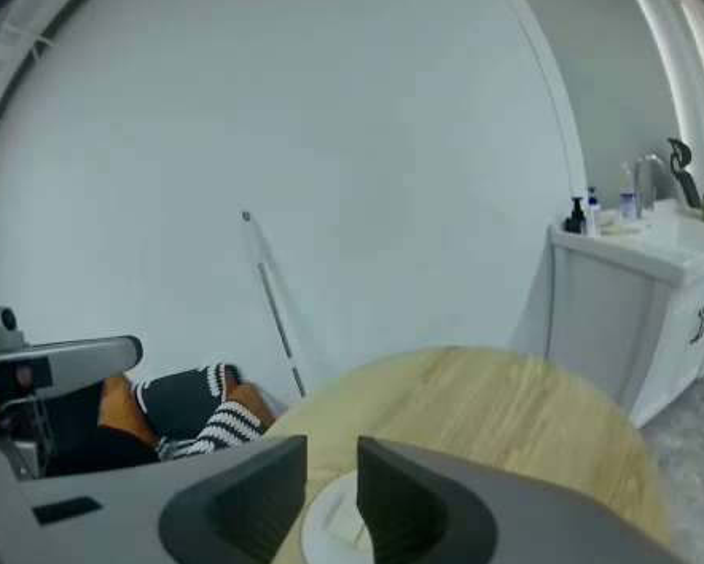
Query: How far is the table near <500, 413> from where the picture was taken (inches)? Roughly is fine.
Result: 11 inches.
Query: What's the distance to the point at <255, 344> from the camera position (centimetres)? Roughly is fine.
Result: 82 centimetres.
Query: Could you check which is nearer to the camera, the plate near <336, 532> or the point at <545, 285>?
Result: The plate near <336, 532>.
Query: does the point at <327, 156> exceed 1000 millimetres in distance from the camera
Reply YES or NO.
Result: NO.
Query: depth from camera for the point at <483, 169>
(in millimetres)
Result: 661 millimetres.
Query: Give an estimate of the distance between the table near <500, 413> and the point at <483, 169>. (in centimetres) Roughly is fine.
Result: 67 centimetres.
